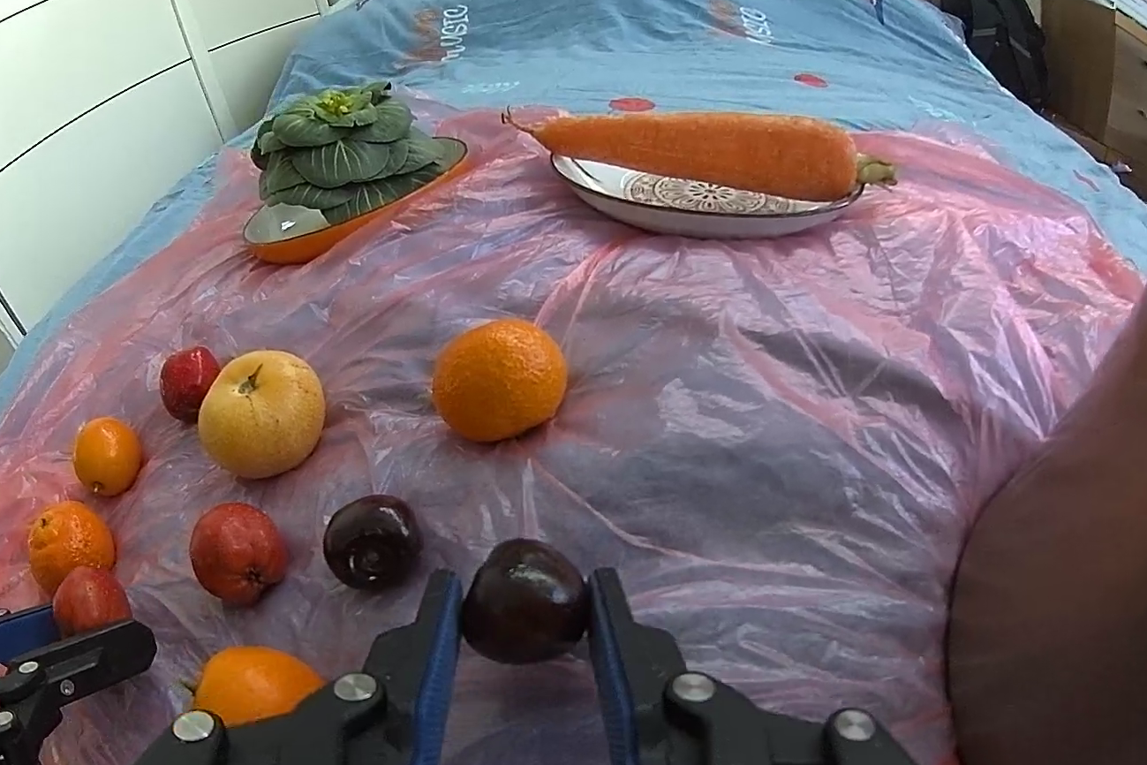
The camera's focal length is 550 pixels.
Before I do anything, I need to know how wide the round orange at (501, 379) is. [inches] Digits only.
1.8
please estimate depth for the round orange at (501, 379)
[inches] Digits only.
6.7
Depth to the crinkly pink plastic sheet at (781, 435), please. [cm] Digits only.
14.9
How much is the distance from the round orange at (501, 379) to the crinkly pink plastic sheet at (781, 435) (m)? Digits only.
0.088
